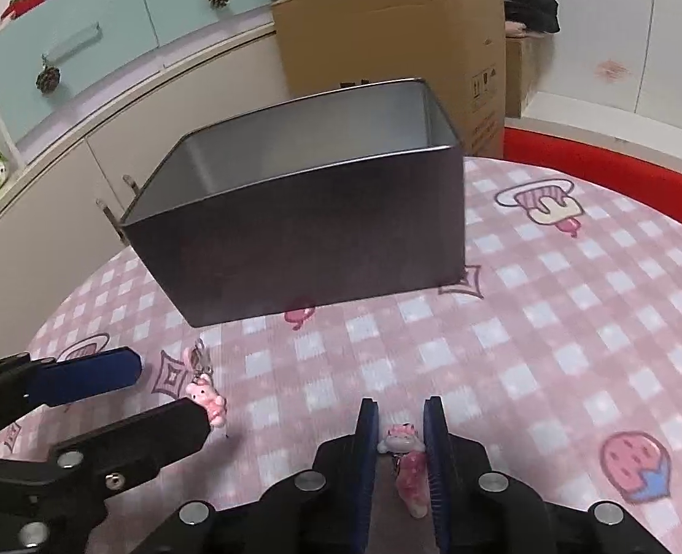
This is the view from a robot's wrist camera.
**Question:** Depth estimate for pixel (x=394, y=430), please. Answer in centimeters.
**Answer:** Roughly 11.9cm.

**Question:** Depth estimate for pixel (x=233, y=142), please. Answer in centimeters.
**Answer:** Roughly 21.5cm.

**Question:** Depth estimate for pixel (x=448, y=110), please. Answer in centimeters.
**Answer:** Roughly 70.1cm.

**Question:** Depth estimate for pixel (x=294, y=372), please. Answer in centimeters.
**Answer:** Roughly 15.5cm.

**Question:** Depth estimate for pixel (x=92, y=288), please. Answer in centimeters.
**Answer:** Roughly 25.0cm.

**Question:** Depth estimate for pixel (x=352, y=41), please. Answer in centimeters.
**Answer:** Roughly 68.4cm.

